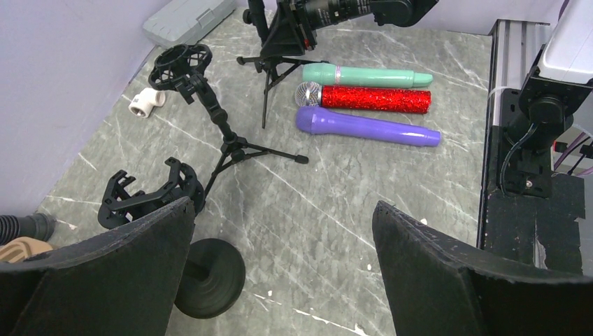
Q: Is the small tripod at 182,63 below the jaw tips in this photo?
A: no
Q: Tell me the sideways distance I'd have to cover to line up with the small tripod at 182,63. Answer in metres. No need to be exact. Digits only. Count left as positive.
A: 0.15
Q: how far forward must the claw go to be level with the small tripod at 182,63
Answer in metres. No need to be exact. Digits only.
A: 0.28
